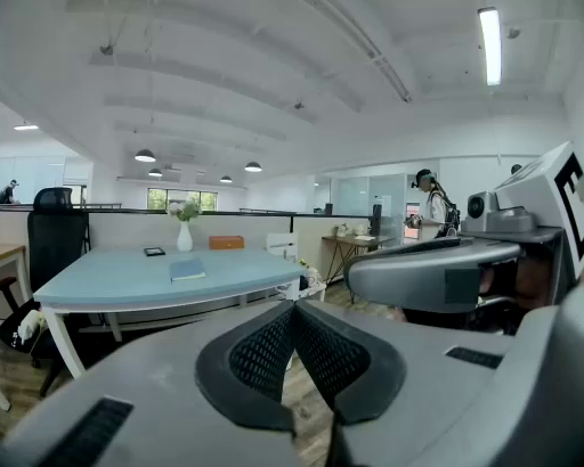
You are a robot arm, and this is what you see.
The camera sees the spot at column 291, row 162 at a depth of 5.2m.
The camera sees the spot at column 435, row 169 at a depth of 2.8m.
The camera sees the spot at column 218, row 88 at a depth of 2.8m.
